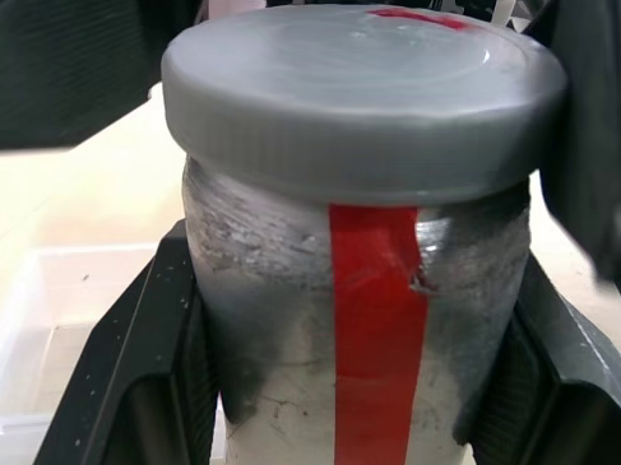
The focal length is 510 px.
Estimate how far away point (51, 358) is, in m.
0.267
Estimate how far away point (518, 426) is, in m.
0.062
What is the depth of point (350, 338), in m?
0.058
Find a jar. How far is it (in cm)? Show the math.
Position in the image: (360, 357)
Edges: (191, 251), (527, 251)
Size in the image = 527 − 191 = 336 px
Actual size ≈ 4.2 cm
Distance = focal length × actual size ÷ size in the image = 510 × 4.2 ÷ 336 = 6.4 cm
